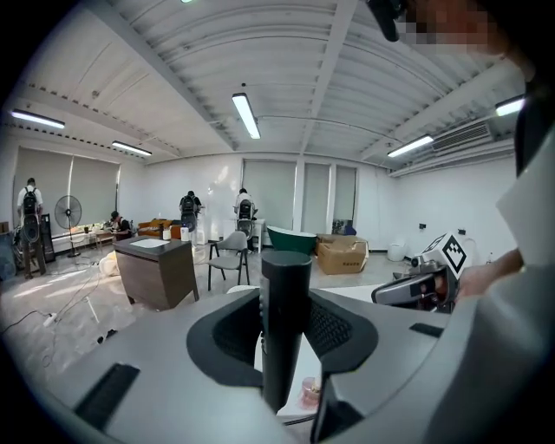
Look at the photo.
Question: At which pixel can you see the brown cardboard box, and how far away, in m?
Answer: x=341, y=256, 2.29m

